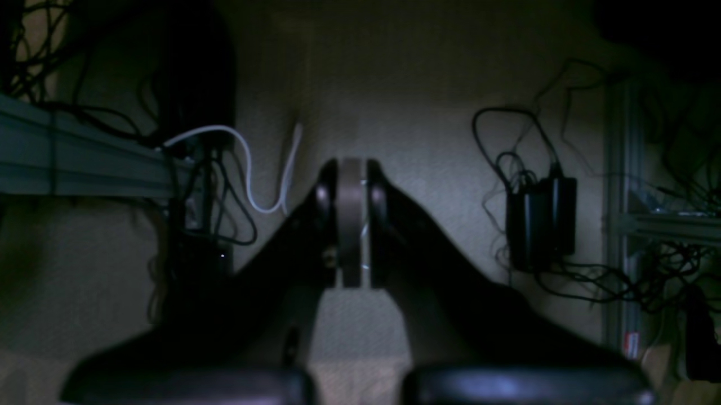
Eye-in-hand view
**Question:** Verify: the surface at 133,160 has smaller depth from the camera than the black power brick at 541,221. Reply YES or NO.
**Answer:** YES

**Question:** Find the distance between the pale floor at 394,85 and the metal rail at 85,169. Use cm. No need to be exact. Answer in a sentence.
**Answer:** The direct distance between the pale floor at 394,85 and the metal rail at 85,169 works out to 62 cm.

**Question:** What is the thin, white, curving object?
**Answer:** It is a white cable.

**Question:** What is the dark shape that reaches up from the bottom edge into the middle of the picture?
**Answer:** It is the gripper that the camera is mounted on.

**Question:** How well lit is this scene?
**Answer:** Very dimly lit

**Question:** Am I right that the pale floor at 394,85 is closer to the camera than the metal rail at 85,169, or not? Reply YES or NO.
**Answer:** NO

